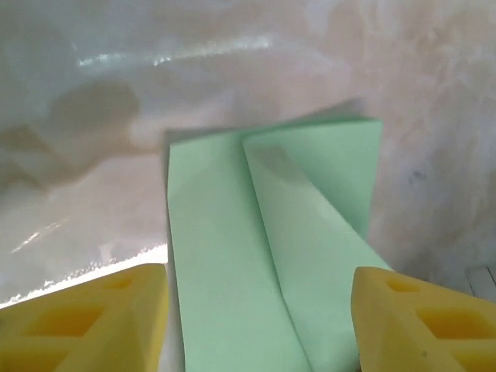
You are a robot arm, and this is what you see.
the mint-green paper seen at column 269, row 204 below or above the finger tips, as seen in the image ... Above.
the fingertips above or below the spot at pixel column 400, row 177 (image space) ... Below.
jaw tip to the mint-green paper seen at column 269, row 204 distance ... 6 cm.
